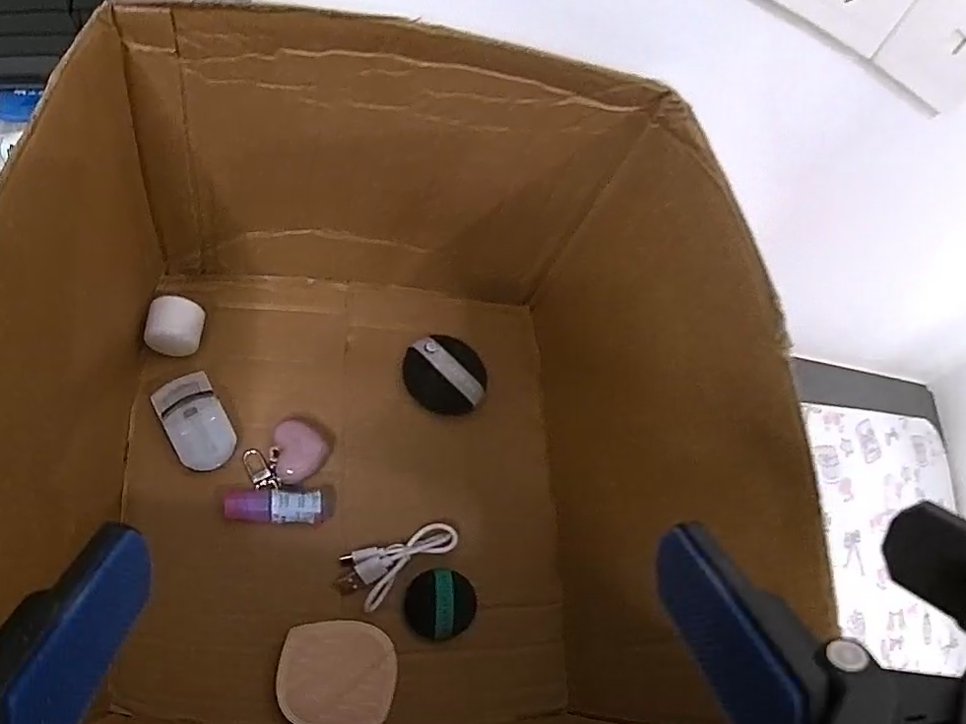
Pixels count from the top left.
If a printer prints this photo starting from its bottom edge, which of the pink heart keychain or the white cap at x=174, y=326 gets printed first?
The pink heart keychain.
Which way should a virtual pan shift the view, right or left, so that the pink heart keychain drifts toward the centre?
Left.
